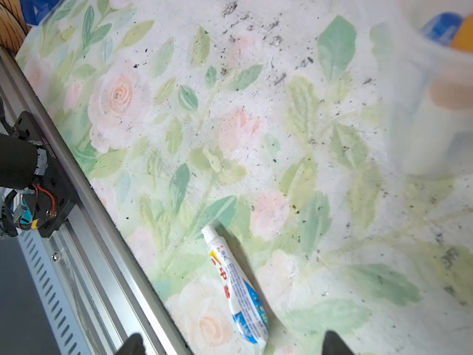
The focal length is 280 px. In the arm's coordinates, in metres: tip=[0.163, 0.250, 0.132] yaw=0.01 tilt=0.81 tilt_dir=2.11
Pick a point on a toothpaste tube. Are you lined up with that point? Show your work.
Toothpaste tube: at (239, 291)
Going straight down, the gripper lands at: (313, 294)
Gap right in the picture ≈ -0.053 m
Gap up in the picture ≈ 0.001 m
Picture right, in the arm's axes = (cos(yaw), sin(yaw)) = (cos(0.01), sin(0.01)) = (1.000, 0.010)
Picture up, in the arm's axes = (-sin(yaw), cos(yaw)) = (-0.010, 1.000)
Move = gap right × picture right + gap up × picture up = -0.053 × (1.000, 0.010) + 0.001 × (-0.010, 1.000) = (-0.053, 0.000) m
Target = tip + move = (0.163, 0.250) + (-0.053, 0.000) = (0.110, 0.250) m
Distance to move = √((-0.053)² + 0.000²) = 0.053 m
Lined up (within 0.02 m)? 0.053 ≥ 0.02, so no
